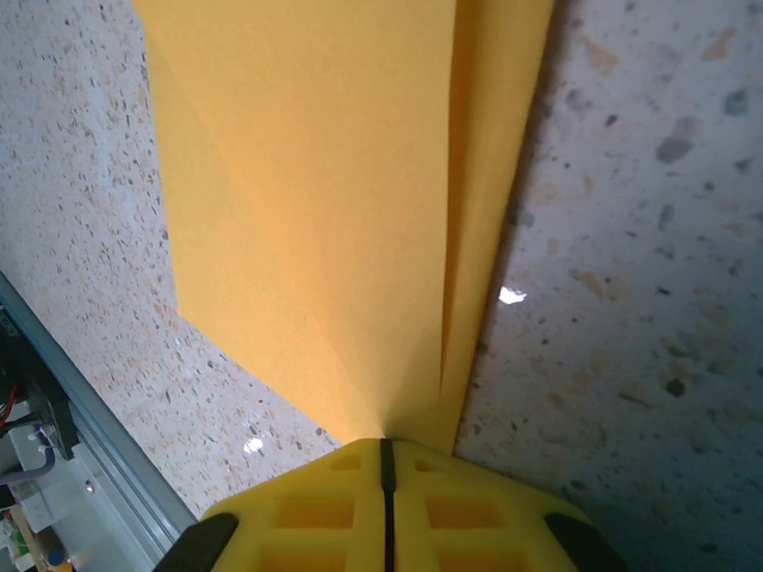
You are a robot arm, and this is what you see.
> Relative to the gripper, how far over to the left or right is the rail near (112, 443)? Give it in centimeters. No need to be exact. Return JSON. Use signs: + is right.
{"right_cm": -16}
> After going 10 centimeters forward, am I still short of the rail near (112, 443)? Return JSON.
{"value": true}
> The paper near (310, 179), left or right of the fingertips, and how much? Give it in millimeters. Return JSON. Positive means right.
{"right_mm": -14}
